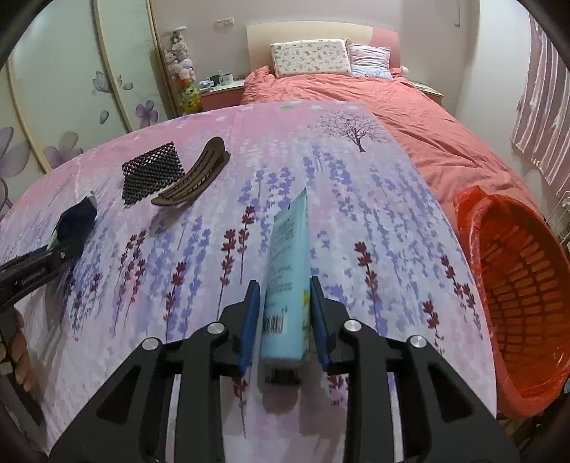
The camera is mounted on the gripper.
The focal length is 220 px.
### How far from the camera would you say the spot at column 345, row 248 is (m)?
0.146 m from the camera.

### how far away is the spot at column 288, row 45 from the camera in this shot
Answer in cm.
I'd estimate 136.7 cm.

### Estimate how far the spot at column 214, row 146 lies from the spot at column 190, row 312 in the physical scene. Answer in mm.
164 mm

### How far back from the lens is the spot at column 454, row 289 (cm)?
Somewhere near 11.7 cm.

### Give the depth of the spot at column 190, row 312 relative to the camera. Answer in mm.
Approximately 122 mm.

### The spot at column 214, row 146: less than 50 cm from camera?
Yes.

